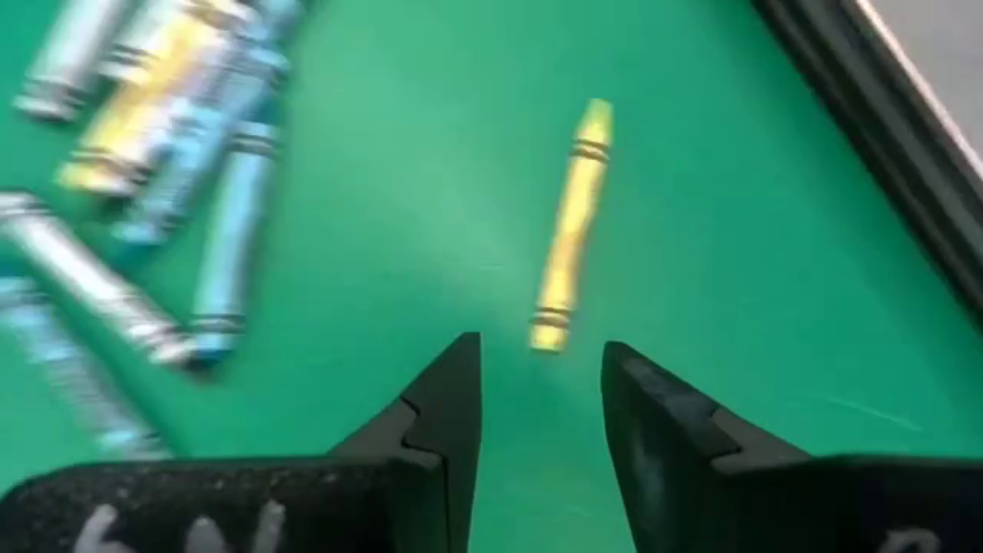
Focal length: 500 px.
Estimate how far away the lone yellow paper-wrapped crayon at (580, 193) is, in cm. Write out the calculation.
Actual span ≈ 8.6 cm
Endpoints: (545, 350), (602, 100)
Span in pixels = sqrt((602 - 545)^2 + (350 - 100)^2) = 256 px
Distance = focal length * actual span / span in pixels = 500 * 8.6 / 256 = 16.8 cm
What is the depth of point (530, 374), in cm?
15.9
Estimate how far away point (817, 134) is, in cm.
16.9
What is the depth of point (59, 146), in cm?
16.6
